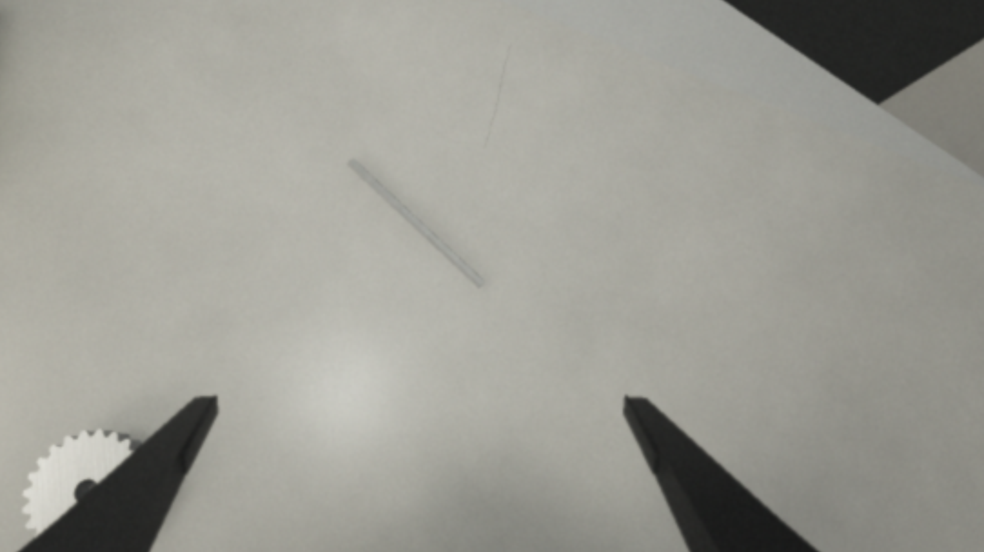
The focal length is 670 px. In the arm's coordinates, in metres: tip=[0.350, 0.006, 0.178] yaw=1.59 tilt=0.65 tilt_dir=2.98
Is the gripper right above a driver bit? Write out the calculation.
Driver bit: at (416, 224)
Where the gripper would land, going straight down: (377, 425)
Offset right in the picture ≈ 0.012 m
Offset up in the picture ≈ 0.075 m
Picture right, in the arm's axes = (cos(yaw), sin(yaw)) = (cos(1.59), sin(1.59)) = (-0.019, 1.000)
Picture up, in the arm's axes = (-sin(yaw), cos(yaw)) = (-1.000, -0.019)
Move = offset right × picture right + offset up × picture up = 0.012 × (-0.019, 1.000) + 0.075 × (-1.000, -0.019) = (-0.075, 0.011) m
Target = tip + move = (0.350, 0.006) + (-0.075, 0.011) = (0.275, 0.017) m
Length of the move = √((-0.075)² + 0.011²) = 0.076 m
Lined up (within 0.02 m)? 0.076 ≥ 0.02, so no
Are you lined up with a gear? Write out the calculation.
Gear: at (73, 473)
Where the gripper would land, going straight down: (377, 425)
Offset right in the picture ≈ -0.094 m
Offset up in the picture ≈ -0.015 m
Picture right, in the arm's axes = (cos(yaw), sin(yaw)) = (cos(1.59), sin(1.59)) = (-0.019, 1.000)
Picture up, in the arm's axes = (-sin(yaw), cos(yaw)) = (-1.000, -0.019)
Move = offset right × picture right + offset up × picture up = -0.094 × (-0.019, 1.000) + (-0.015) × (-1.000, -0.019) = (0.017, -0.094) m
Target = tip + move = (0.350, 0.006) + (0.017, -0.094) = (0.367, -0.088) m
Length of the move = √(0.017² + (-0.094)²) = 0.096 m
Lined up (within 0.02 m)? 0.096 ≥ 0.02, so no
